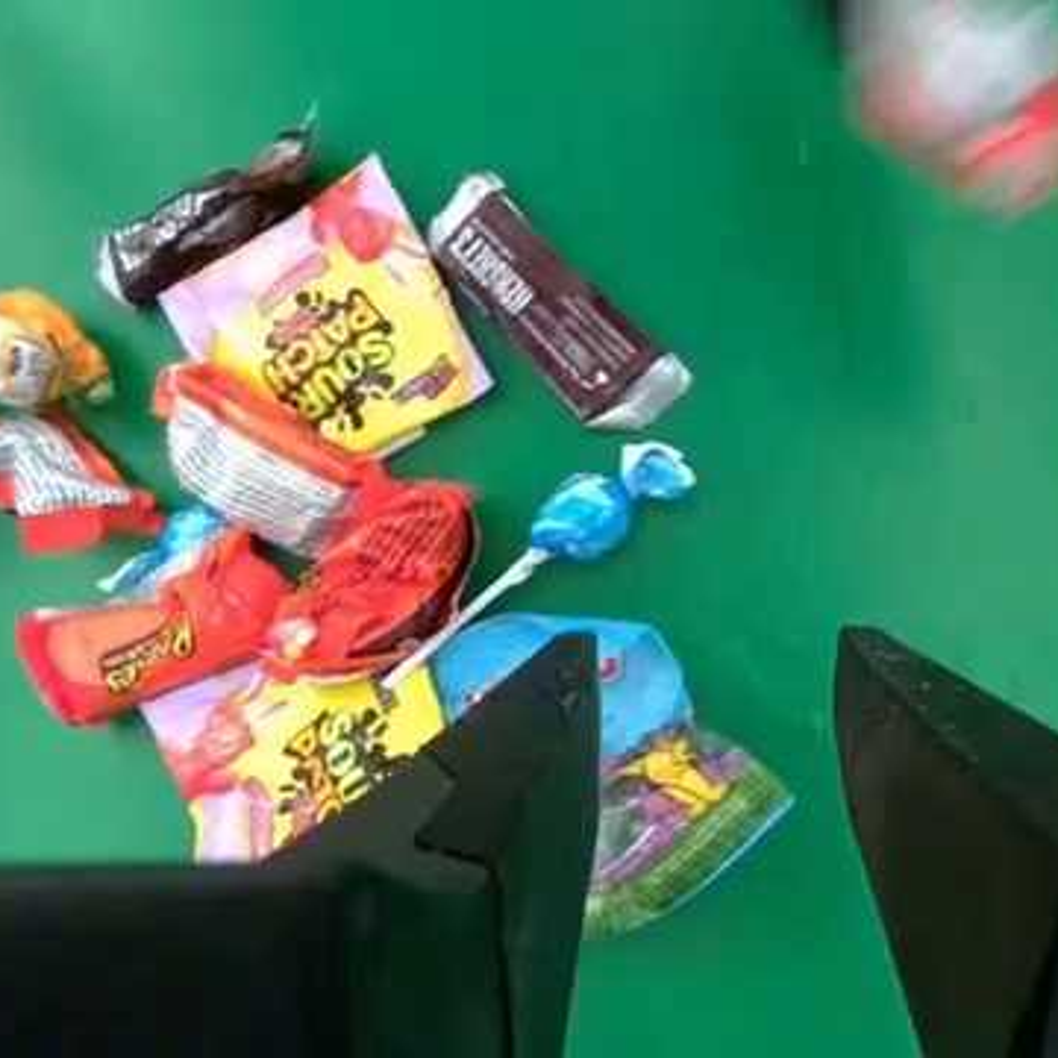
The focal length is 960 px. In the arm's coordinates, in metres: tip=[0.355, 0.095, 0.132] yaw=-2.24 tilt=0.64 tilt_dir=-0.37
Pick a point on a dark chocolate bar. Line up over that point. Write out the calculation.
Dark chocolate bar: at (556, 301)
Spot straight below the gripper: (782, 733)
Error right in the picture ≈ -0.055 m
Error up in the picture ≈ 0.112 m
Picture right, in the arm's axes = (cos(yaw), sin(yaw)) = (cos(-2.24), sin(-2.24)) = (-0.620, -0.784)
Picture up, in the arm's axes = (-sin(yaw), cos(yaw)) = (0.784, -0.620)
Move = error right × picture right + error up × picture up = -0.055 × (-0.620, -0.784) + 0.112 × (0.784, -0.620) = (0.122, -0.026) m
Goal = tip + move = (0.355, 0.095) + (0.122, -0.026) = (0.477, 0.069) m
Length of the move = √(0.122² + (-0.026)²) = 0.125 m
Lined up already (within 0.02 m)? 0.125 ≥ 0.02, so no
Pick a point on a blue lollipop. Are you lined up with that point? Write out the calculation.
Blue lollipop: at (568, 524)
Spot straight below the gripper: (782, 733)
Error right in the picture ≈ -0.049 m
Error up in the picture ≈ 0.049 m
Picture right, in the arm's axes = (cos(yaw), sin(yaw)) = (cos(-2.24), sin(-2.24)) = (-0.620, -0.784)
Picture up, in the arm's axes = (-sin(yaw), cos(yaw)) = (0.784, -0.620)
Move = error right × picture right + error up × picture up = -0.049 × (-0.620, -0.784) + 0.049 × (0.784, -0.620) = (0.069, 0.008) m
Goal = tip + move = (0.355, 0.095) + (0.069, 0.008) = (0.424, 0.103) m
Length of the move = √(0.069² + 0.008²) = 0.069 m
Lined up (within 0.02 m)? 0.069 ≥ 0.02, so no
